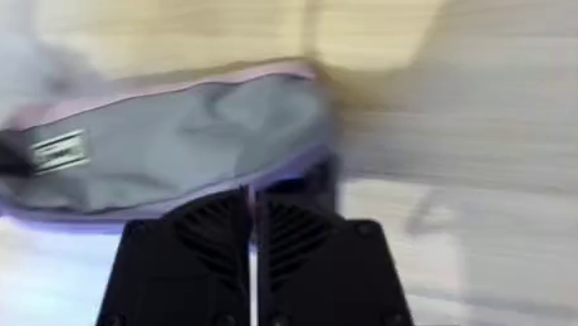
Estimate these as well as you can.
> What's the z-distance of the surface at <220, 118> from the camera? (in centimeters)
26.0 cm
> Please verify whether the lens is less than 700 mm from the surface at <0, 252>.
Yes
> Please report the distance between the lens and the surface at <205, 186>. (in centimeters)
23.7 cm
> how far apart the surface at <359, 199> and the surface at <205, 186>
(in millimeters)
123 mm
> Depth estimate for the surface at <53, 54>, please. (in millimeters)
330 mm
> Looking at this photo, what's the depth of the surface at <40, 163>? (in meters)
0.267 m
